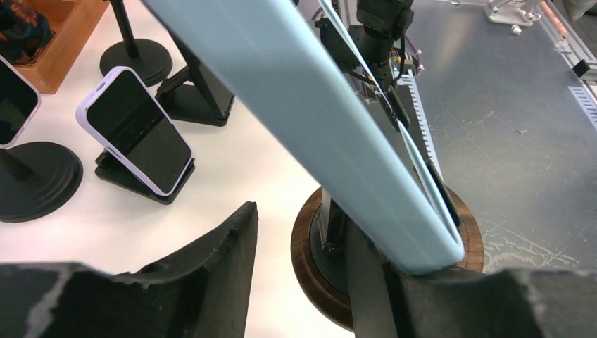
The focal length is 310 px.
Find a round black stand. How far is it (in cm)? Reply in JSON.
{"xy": [40, 165], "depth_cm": 38.7}
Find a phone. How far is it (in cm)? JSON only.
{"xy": [123, 117], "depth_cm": 30.2}
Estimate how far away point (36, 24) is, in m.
0.445
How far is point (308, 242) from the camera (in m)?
0.163
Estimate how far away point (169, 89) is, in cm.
44.8
